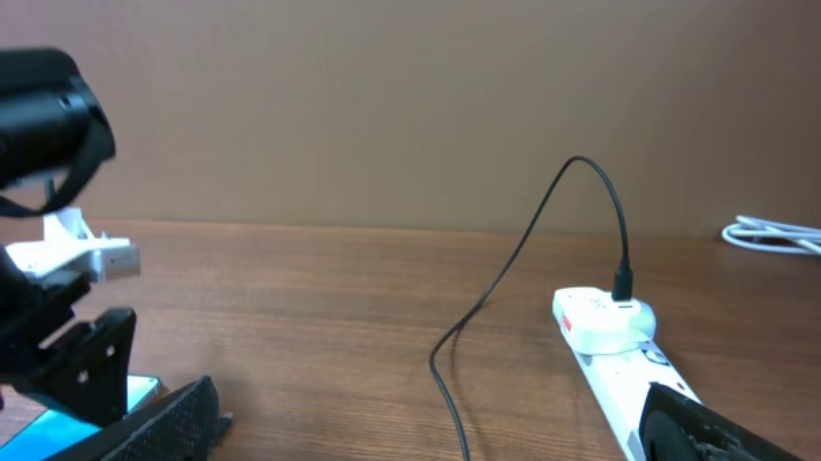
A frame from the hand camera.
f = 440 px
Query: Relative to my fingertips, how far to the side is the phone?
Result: left: 26.1 cm
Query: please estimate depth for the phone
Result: 30.4 cm
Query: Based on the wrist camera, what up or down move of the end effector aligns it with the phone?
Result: down: 17.5 cm
